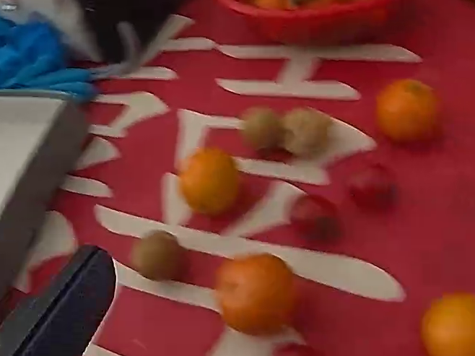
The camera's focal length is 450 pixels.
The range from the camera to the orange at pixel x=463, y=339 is 14 cm.
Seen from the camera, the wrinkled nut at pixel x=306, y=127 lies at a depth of 24 cm.
